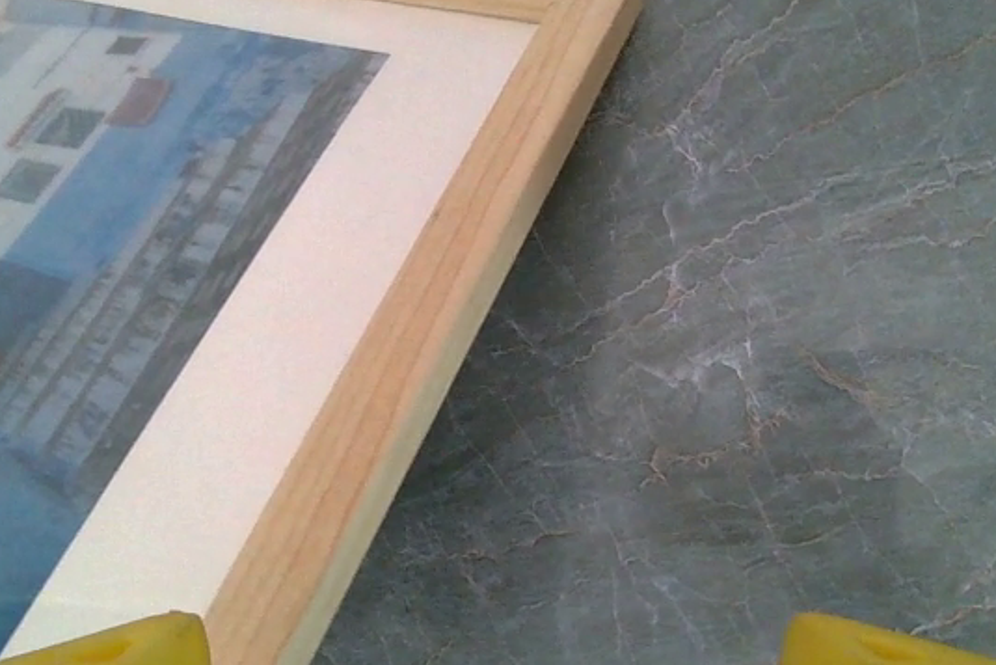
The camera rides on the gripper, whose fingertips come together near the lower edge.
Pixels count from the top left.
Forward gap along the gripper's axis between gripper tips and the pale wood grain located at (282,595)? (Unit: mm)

56

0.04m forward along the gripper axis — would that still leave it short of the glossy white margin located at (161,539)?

Yes

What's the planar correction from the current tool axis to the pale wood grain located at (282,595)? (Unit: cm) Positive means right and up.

[-4.8, -4.3]

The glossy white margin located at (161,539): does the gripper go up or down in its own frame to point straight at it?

down

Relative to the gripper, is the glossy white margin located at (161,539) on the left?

Yes

